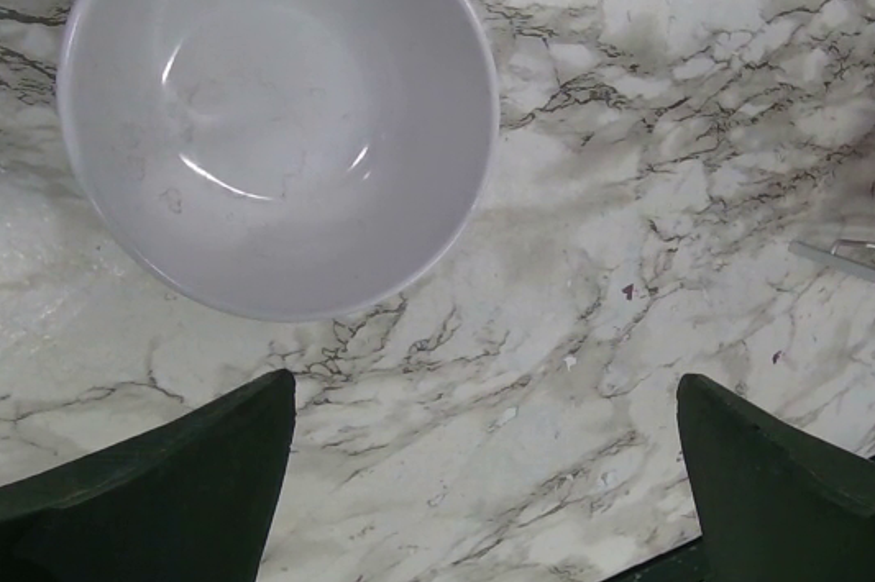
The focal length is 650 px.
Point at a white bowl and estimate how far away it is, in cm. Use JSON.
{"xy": [281, 102], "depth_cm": 20.6}
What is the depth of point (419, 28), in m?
0.194
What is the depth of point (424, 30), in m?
0.193
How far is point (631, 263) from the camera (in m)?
0.319
